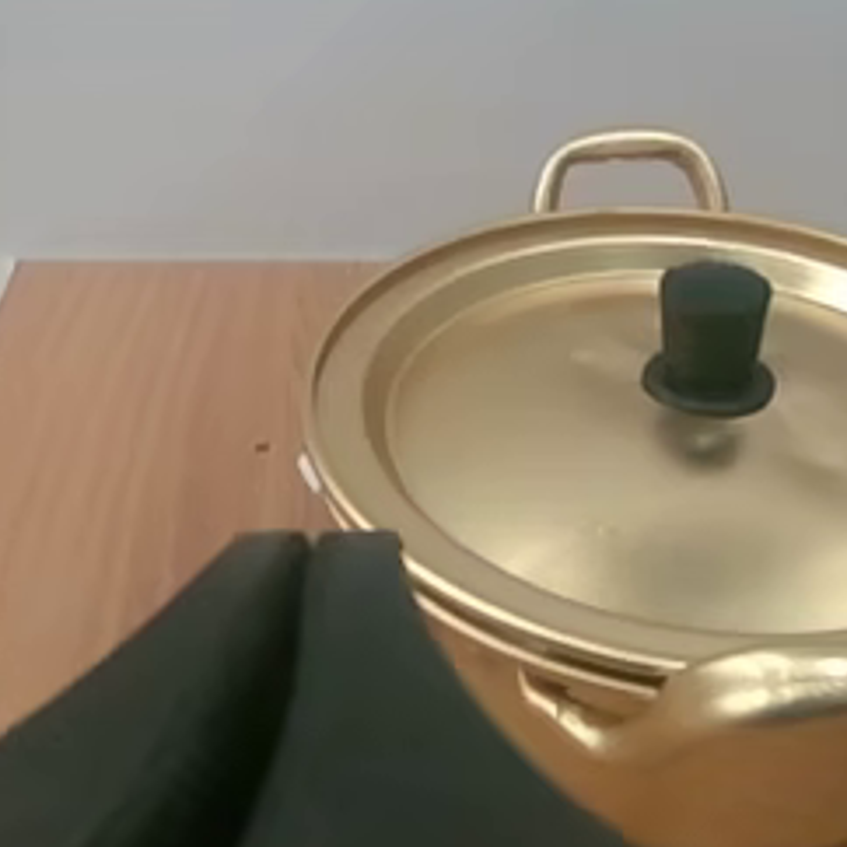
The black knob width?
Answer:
2.0 centimeters
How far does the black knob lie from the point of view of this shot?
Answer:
28.3 centimeters
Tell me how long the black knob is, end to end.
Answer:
3.2 centimeters
